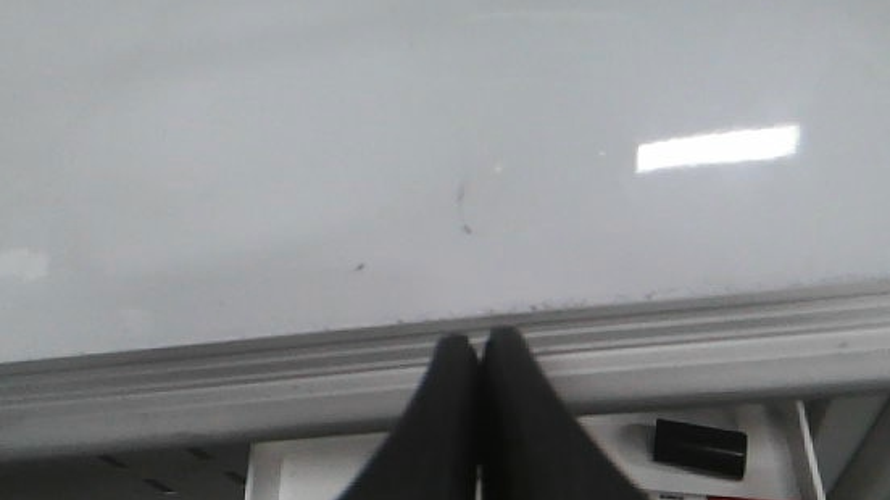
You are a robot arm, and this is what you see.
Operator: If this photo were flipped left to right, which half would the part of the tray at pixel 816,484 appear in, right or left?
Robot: left
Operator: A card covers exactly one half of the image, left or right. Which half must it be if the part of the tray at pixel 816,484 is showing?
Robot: left
